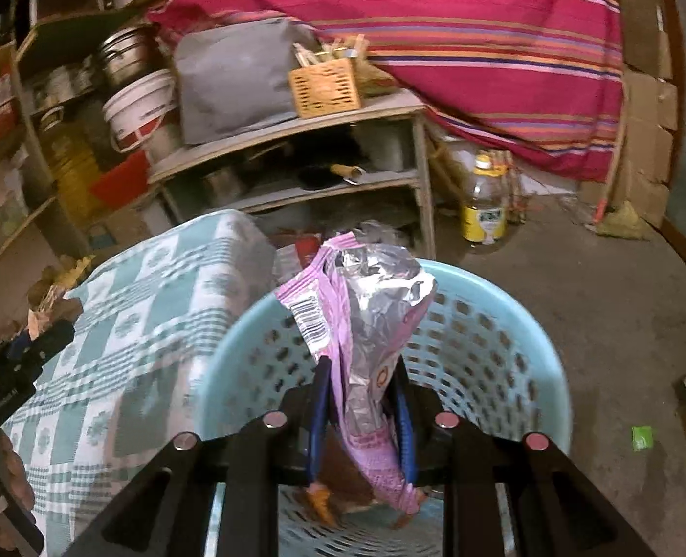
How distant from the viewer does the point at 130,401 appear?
8.84 inches

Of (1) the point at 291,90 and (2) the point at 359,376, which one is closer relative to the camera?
(2) the point at 359,376

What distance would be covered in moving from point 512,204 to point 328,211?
70.4 centimetres

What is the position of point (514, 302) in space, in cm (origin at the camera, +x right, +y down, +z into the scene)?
(12.4, 1.7, 19.2)

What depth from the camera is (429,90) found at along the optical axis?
2.702 feet

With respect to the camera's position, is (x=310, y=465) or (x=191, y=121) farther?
(x=191, y=121)

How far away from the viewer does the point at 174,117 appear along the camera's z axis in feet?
2.766

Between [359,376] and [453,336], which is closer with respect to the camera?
[359,376]

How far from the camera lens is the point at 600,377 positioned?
1.762ft

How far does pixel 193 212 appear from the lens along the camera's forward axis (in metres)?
0.874

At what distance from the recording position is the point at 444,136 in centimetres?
98.6

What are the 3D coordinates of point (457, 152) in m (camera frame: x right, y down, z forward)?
(0.434, -0.490, 1.029)

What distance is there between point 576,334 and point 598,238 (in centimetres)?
54.9

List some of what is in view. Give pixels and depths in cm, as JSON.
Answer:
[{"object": "light blue perforated basket", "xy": [520, 335], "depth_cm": 18.4}, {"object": "striped red cloth", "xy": [456, 37], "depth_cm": 68.1}]

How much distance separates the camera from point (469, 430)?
6.8 centimetres

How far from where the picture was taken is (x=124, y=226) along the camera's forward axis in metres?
0.701

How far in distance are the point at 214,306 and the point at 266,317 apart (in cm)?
8.8

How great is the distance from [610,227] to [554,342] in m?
0.678
